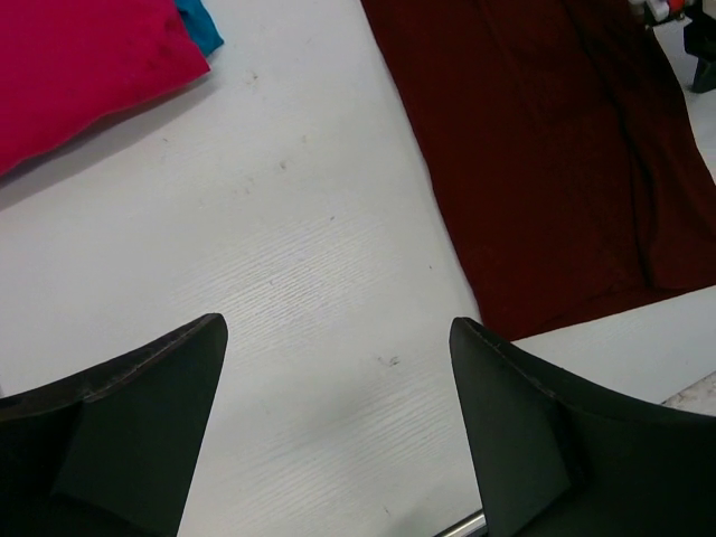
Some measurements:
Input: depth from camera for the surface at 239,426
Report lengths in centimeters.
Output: 34.8 cm.
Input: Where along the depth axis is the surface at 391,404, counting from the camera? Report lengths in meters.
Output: 0.358 m.
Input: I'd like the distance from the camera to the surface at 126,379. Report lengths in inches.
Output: 3.5 in.
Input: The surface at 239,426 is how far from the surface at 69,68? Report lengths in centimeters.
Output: 29.0 cm.
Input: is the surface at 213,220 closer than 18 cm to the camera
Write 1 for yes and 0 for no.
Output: 0
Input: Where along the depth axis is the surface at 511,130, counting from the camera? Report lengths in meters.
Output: 0.391 m.
